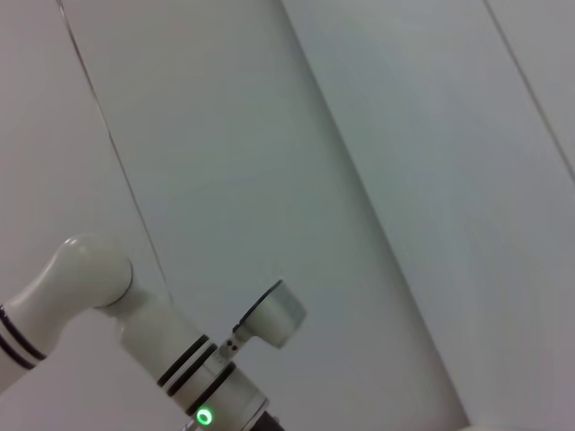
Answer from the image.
In this image, the depth of point (451, 15) is roughly 25.5in.
Comparing point (521, 125) and point (8, 86), the more distant object is point (8, 86).
The estimated distance from point (324, 349) to point (203, 261) is 9.0in.
